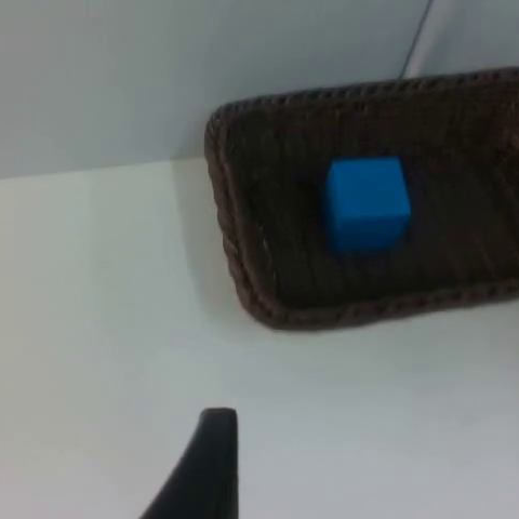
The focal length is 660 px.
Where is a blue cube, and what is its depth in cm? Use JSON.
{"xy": [367, 203], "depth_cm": 46.1}
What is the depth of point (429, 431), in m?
0.462
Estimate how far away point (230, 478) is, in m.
0.089
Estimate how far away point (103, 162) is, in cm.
54.8
